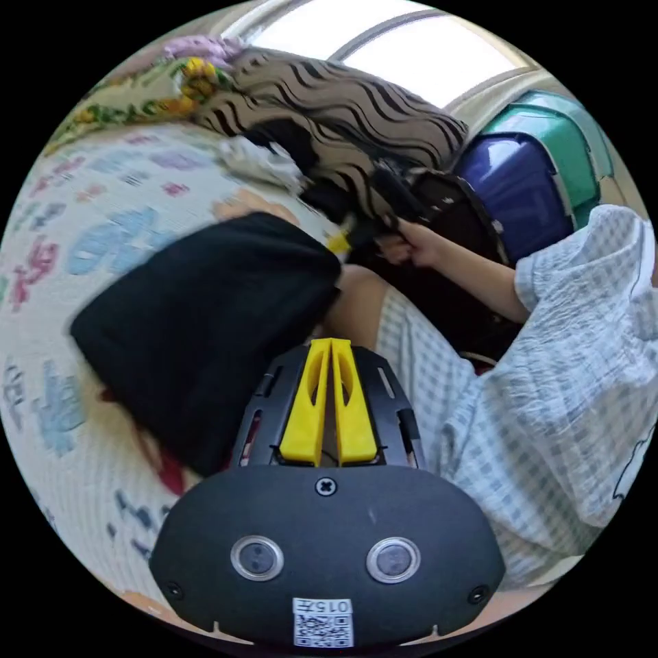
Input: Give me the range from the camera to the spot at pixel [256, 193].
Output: 404 millimeters.
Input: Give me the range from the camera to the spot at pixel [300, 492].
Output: 43 millimeters.
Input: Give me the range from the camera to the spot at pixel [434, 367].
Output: 292 millimeters.
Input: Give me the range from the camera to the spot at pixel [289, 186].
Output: 499 millimeters.
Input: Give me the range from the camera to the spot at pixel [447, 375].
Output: 284 millimeters.
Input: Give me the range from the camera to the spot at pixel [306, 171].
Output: 664 millimeters.
